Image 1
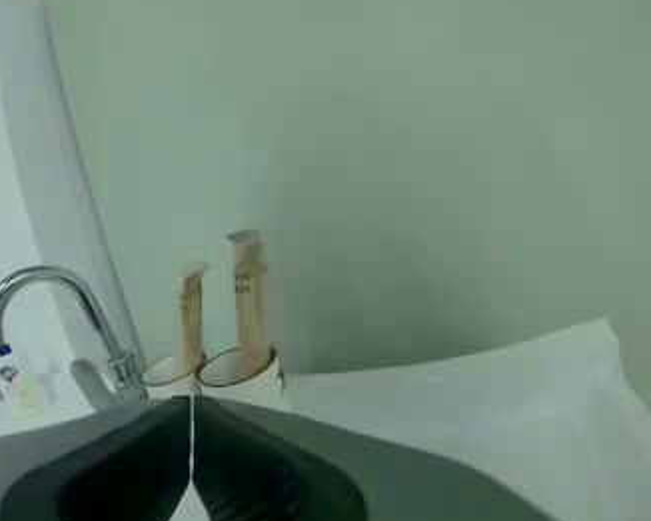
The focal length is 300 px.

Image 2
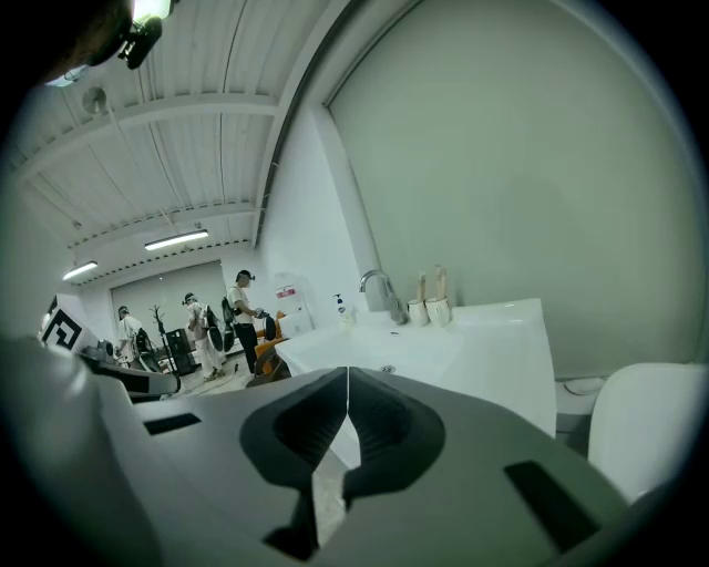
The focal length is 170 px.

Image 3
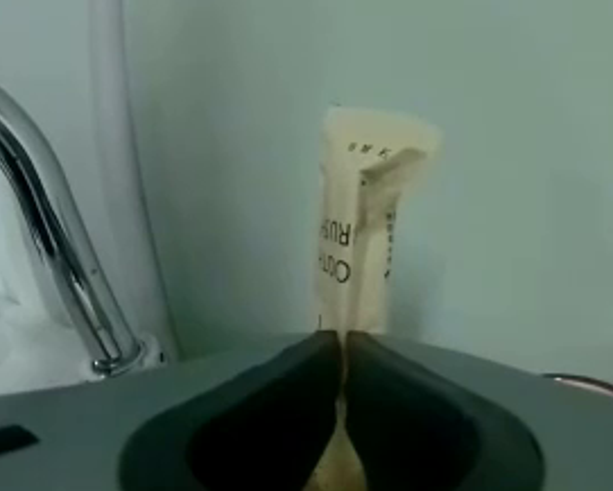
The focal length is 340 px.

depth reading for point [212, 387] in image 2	195.5 centimetres
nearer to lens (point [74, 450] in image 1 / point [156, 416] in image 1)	Point [74, 450] in image 1
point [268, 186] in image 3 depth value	33.4 centimetres
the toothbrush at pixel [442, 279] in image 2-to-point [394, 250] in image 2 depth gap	35.0 centimetres
